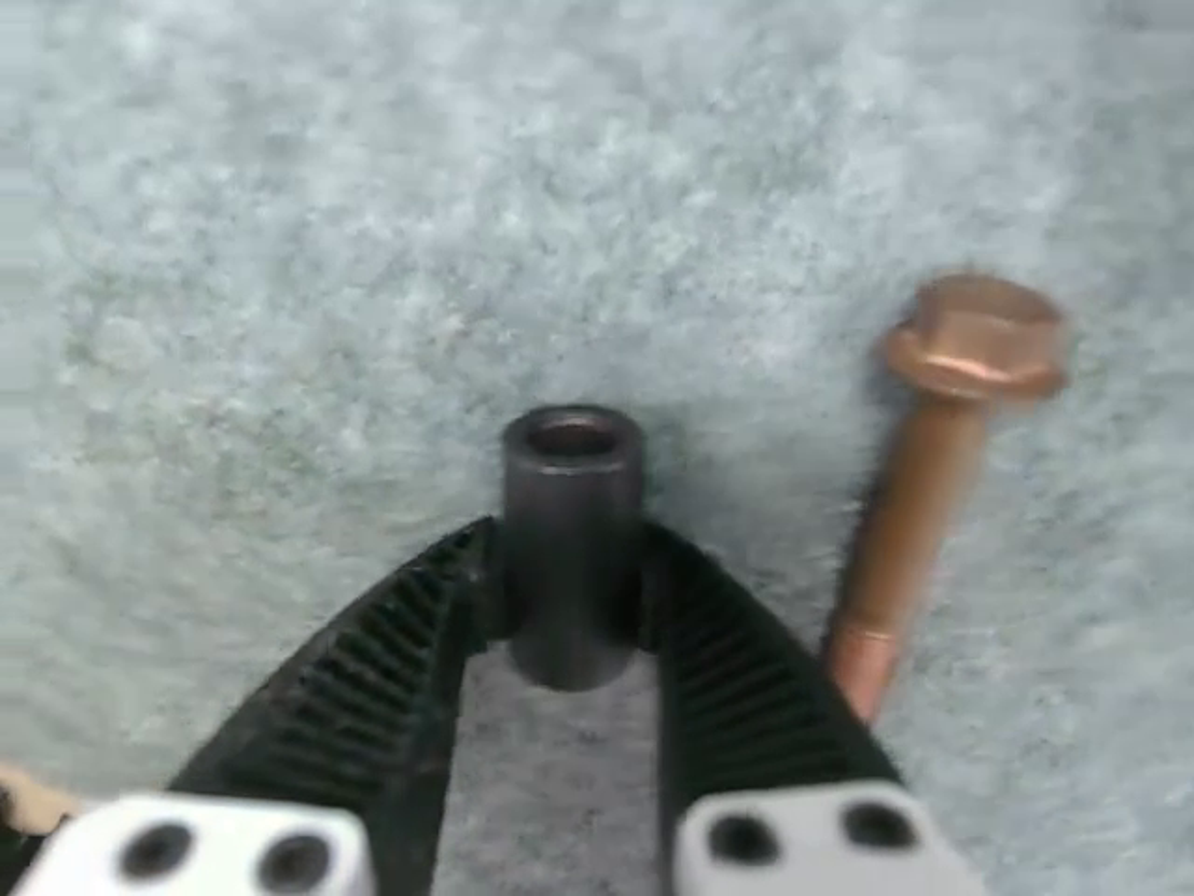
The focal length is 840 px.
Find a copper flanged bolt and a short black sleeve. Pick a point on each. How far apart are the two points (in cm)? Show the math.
Copper flanged bolt: pixel (930, 490), depth ≈ 10.9 cm
Short black sleeve: pixel (569, 493), depth ≈ 9.9 cm
Difference in the image plane ≈ 4.6 cm
Depth difference = 10.9 - 9.9 = 1.0 cm
Distance = sqrt(difference in the image plane^2 + depth difference^2) = sqrt(4.6^2 + 1.0^2) = 4.7 cm
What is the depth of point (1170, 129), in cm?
9.3
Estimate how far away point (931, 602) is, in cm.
12.2
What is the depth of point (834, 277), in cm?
10.0
